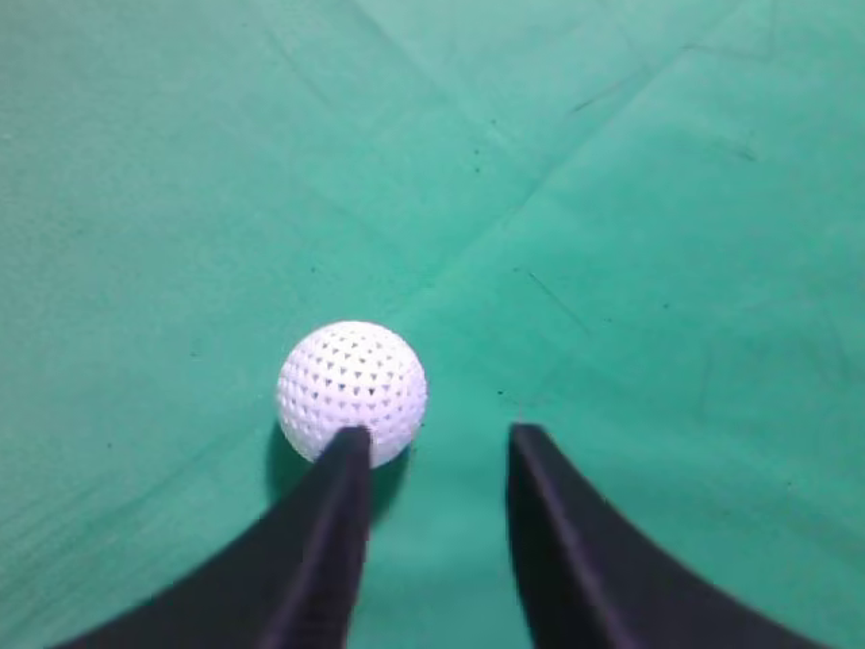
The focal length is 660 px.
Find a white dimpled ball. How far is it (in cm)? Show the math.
Pixel: (353, 375)
Endpoints: (278, 385), (426, 400)
Size in pixels = sqrt((426 - 278)**2 + (400 - 385)**2) = 149 px
Physical size ~ 3.9 cm
Depth = focal length * physical size / size in pixels = 660 * 3.9 / 149 = 17.3 cm
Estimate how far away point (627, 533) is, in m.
0.083
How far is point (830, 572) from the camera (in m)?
0.209
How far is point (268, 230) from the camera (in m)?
0.209
